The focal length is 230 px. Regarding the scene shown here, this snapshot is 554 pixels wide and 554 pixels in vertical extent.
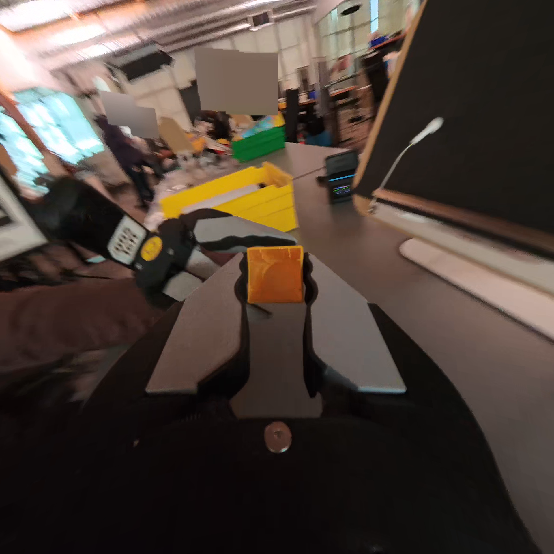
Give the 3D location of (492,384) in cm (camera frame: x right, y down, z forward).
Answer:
(17.4, 8.7, 18.8)

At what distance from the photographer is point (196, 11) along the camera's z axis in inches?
173.69

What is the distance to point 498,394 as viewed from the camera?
0.597ft

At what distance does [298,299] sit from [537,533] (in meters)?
0.19

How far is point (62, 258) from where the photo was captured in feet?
8.89

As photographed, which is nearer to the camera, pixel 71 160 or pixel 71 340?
pixel 71 340

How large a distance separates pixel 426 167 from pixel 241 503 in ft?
0.94

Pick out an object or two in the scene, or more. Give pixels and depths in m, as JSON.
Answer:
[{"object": "orange block", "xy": [274, 274], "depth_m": 0.131}, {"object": "table", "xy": [389, 299], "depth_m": 0.279}, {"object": "white stand", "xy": [428, 130], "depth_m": 0.223}, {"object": "yellow bin", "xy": [254, 198], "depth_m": 0.417}, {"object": "green bin", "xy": [258, 145], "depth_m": 1.189}]

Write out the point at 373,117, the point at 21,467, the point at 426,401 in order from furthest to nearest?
the point at 373,117 → the point at 21,467 → the point at 426,401

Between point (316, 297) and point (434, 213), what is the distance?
19.0 centimetres

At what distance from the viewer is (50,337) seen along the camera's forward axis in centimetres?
32.3

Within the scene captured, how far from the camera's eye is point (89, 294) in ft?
1.09

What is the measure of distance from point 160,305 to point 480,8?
370 mm

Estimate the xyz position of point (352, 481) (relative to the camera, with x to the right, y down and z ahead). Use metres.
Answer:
(0.014, 0.038, 0.044)

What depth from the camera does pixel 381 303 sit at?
27.9cm

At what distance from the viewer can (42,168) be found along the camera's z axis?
3717 mm

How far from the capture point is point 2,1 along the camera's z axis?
108.71 inches

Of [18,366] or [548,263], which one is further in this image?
[18,366]
